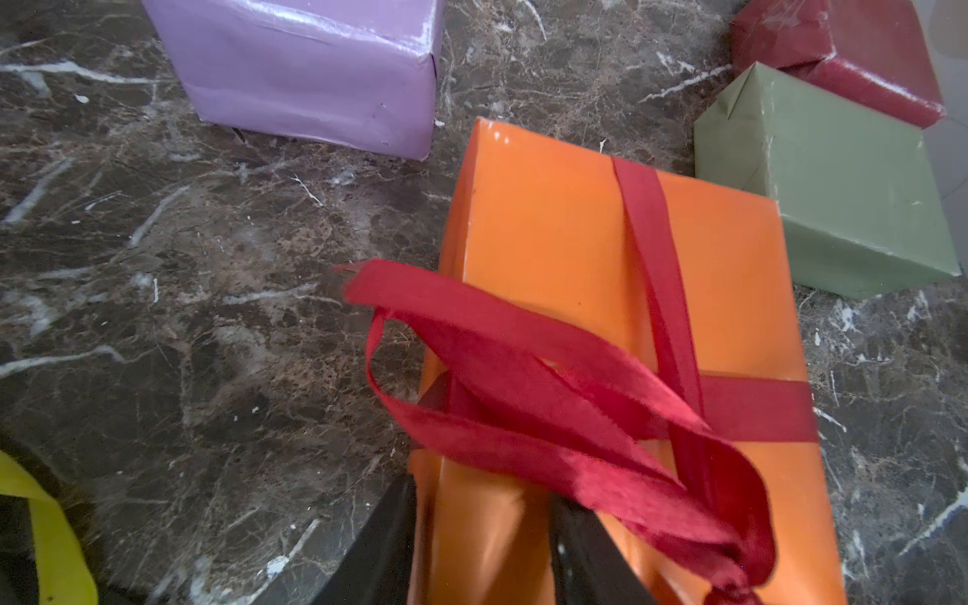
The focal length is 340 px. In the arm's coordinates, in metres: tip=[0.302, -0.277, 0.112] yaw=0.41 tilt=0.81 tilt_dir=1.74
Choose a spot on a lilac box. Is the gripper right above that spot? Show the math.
Lilac box: pixel (314, 68)
Spot straight below the gripper: (479, 493)
Gap right in the image ≈ -0.075 m
Gap up in the image ≈ 0.178 m
Image right, in the arm's axes = (cos(yaw), sin(yaw)) = (cos(0.41), sin(0.41)) = (0.917, 0.399)
Image up, in the arm's axes = (-sin(yaw), cos(yaw)) = (-0.399, 0.917)
Move = gap right × image right + gap up × image up = -0.075 × (0.917, 0.399) + 0.178 × (-0.399, 0.917) = (-0.140, 0.133) m
New position = tip + move = (0.302, -0.277) + (-0.140, 0.133) = (0.162, -0.144) m
Length of the move = √((-0.140)² + 0.133²) = 0.193 m
Lined up (within 0.02 m)? 0.193 ≥ 0.02, so no
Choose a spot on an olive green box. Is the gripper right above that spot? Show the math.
Olive green box: pixel (838, 199)
Spot straight below the gripper: (479, 493)
Gap right in the image ≈ 0.269 m
Gap up in the image ≈ 0.156 m
Image right, in the arm's axes = (cos(yaw), sin(yaw)) = (cos(0.41), sin(0.41)) = (0.917, 0.399)
Image up, in the arm's axes = (-sin(yaw), cos(yaw)) = (-0.399, 0.917)
Move = gap right × image right + gap up × image up = 0.269 × (0.917, 0.399) + 0.156 × (-0.399, 0.917) = (0.184, 0.250) m
New position = tip + move = (0.302, -0.277) + (0.184, 0.250) = (0.486, -0.027) m
Length of the move = √(0.184² + 0.250²) = 0.310 m
Lined up (within 0.02 m)? 0.310 ≥ 0.02, so no
